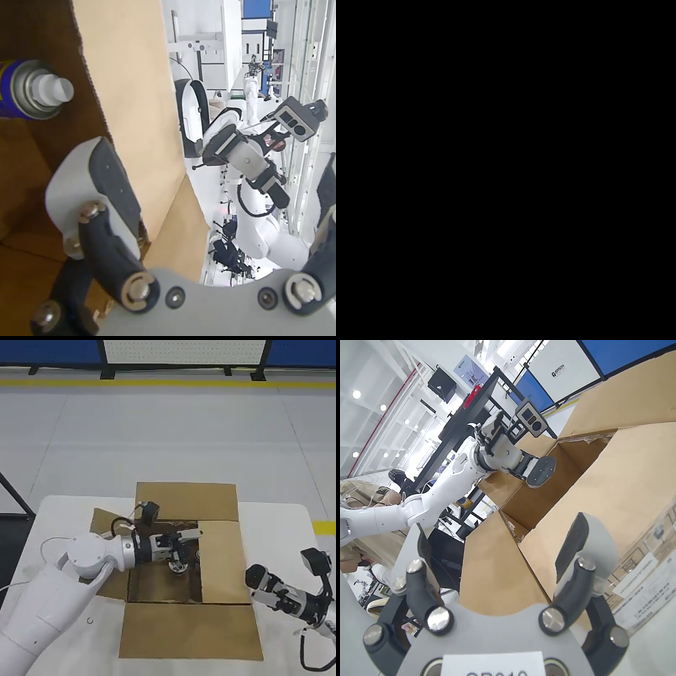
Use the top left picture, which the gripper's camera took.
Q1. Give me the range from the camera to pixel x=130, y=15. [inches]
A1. 6.3 inches.

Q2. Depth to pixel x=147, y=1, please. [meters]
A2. 0.177 meters.

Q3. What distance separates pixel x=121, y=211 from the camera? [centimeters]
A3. 9.8 centimeters.

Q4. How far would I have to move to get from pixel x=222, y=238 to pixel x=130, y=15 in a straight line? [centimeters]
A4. 446.2 centimeters.

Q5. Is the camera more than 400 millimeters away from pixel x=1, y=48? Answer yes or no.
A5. No.

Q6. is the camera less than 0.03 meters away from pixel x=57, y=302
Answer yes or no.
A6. No.

